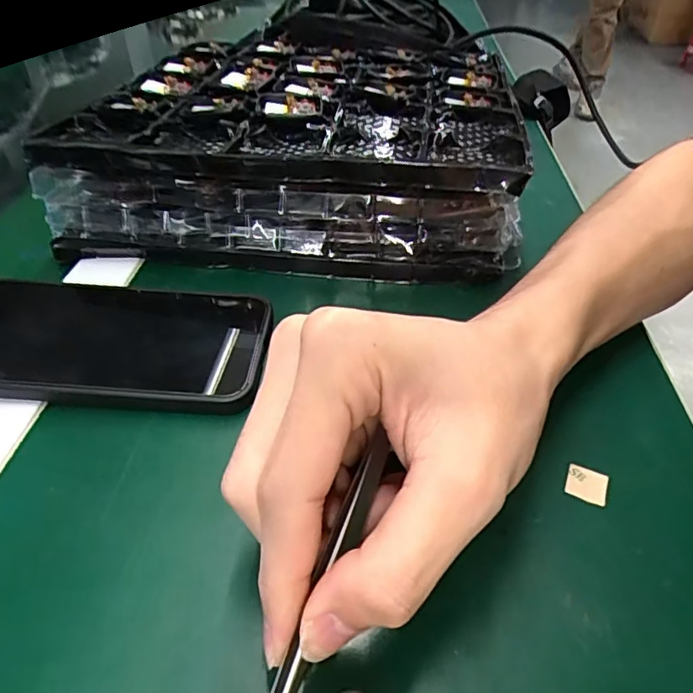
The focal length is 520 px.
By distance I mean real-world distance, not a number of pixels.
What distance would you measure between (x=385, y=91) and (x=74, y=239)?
9.26 inches

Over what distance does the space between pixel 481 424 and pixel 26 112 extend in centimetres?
111.3

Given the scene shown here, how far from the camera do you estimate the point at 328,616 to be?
0.142m

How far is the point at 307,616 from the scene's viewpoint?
14.4cm

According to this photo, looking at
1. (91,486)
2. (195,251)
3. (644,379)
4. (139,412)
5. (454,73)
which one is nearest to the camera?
(91,486)

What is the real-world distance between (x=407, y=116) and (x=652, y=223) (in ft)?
0.529

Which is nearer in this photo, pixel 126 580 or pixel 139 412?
pixel 126 580

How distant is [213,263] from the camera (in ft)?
1.058

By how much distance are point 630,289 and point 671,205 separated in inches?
2.98

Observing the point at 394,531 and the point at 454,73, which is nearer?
the point at 394,531

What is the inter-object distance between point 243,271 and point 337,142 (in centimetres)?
9.7

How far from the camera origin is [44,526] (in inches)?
7.72

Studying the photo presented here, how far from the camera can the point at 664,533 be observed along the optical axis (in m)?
0.199

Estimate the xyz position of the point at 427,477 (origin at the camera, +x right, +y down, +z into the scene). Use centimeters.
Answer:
(2.3, 3.7, 14.8)

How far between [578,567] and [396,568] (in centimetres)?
9.0

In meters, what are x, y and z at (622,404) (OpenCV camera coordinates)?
(0.133, 0.028, 0.249)

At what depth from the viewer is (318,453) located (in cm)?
14.4

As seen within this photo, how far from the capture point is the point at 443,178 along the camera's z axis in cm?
26.6

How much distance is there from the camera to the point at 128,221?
32.0 cm

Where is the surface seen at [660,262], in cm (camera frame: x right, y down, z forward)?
(15.7, -4.2, 25.8)

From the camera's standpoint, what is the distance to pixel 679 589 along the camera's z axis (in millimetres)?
182

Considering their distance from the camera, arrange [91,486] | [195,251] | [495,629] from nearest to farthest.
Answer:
1. [495,629]
2. [91,486]
3. [195,251]
